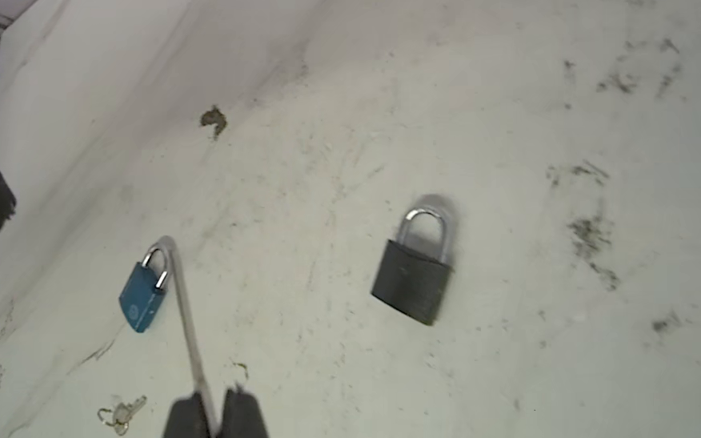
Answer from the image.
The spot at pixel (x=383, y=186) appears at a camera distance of 31.1 centimeters.
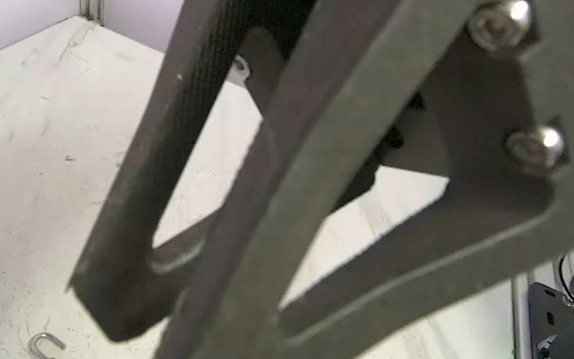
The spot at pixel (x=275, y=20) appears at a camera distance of 10.6 centimeters.
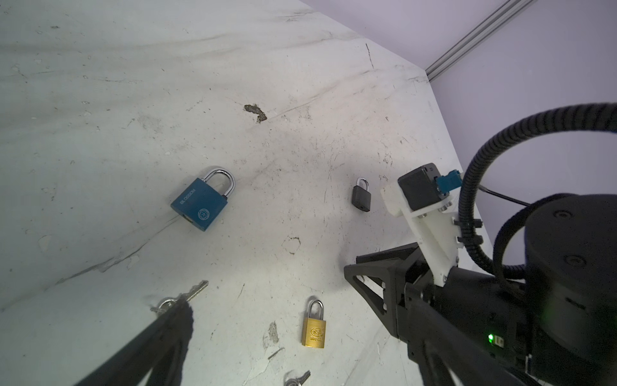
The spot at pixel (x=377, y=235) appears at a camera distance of 33.8 centimeters.
